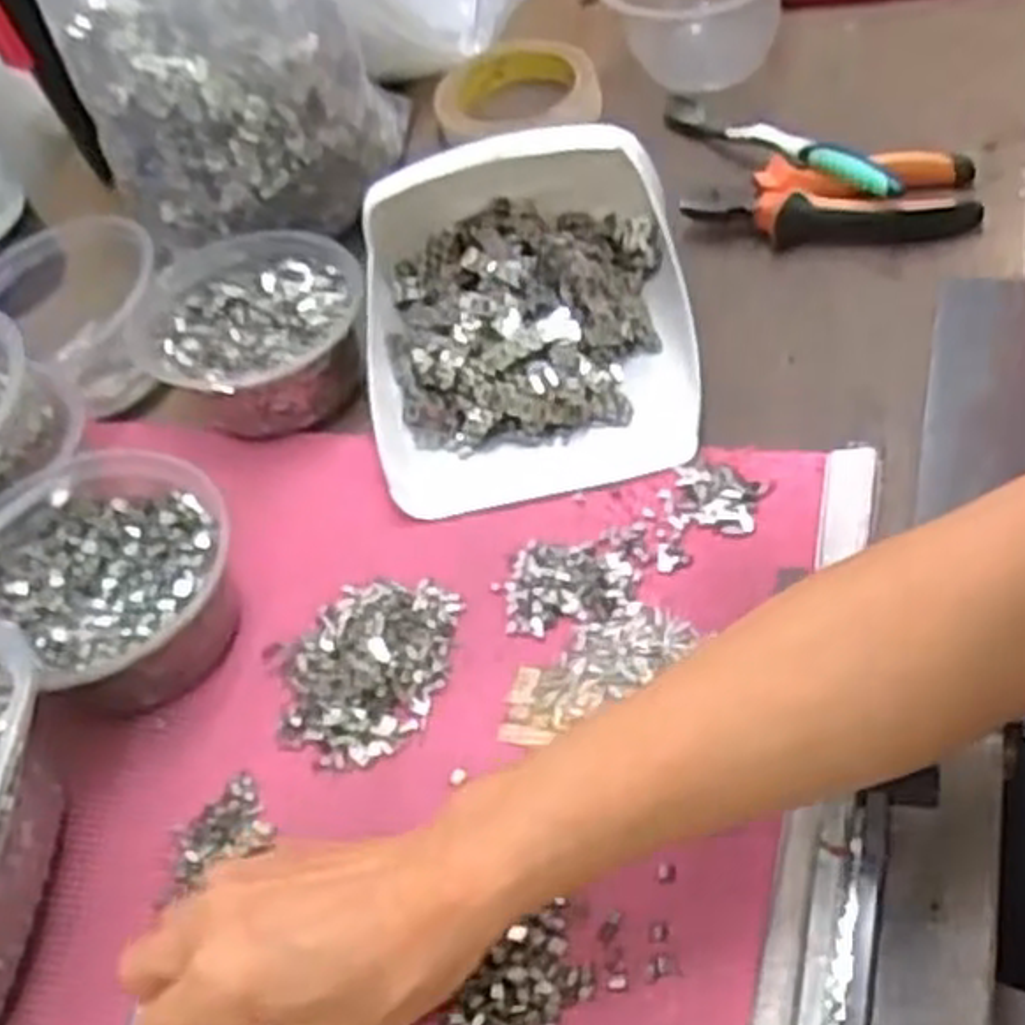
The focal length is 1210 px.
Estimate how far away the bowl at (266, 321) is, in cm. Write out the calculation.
Edges: (143, 334), (359, 334)
True size parallel to the image plane ≈ 10.7 cm
Size in the image = 359 − 143 = 216 px
Depth = focal length × true size ÷ size in the image = 1210 × 10.7 ÷ 216 = 59.9 cm
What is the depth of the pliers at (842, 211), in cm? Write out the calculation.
Edges: (678, 210), (977, 196)
True size parallel to the image plane ≈ 15.8 cm
Size in the image = √((977 − 678)² + (210 − 196)²) = 299 px
Depth = focal length × true size ÷ size in the image = 1210 × 15.8 ÷ 299 = 63.9 cm
